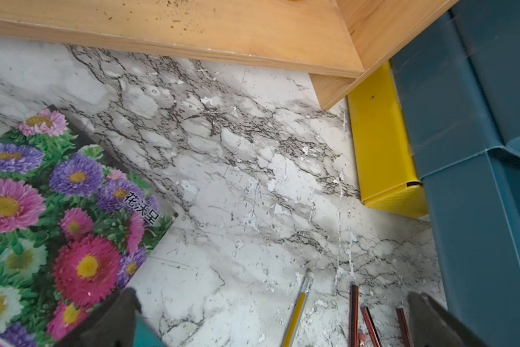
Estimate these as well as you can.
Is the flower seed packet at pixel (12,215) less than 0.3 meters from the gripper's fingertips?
yep

